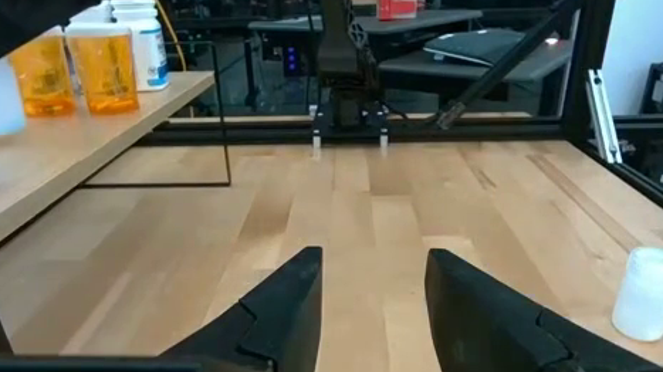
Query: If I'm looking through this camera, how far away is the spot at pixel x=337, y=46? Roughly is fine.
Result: It's about 67 centimeters away.
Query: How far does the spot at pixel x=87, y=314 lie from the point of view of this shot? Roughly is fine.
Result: I'd estimate 36 centimeters.
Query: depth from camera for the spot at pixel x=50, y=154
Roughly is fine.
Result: It's 28 centimeters away.
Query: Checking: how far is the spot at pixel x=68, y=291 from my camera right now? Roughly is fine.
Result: The spot at pixel x=68, y=291 sits about 39 centimeters away.
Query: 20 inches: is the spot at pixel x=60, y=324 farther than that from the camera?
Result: nope
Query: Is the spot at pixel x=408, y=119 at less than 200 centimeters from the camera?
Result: yep
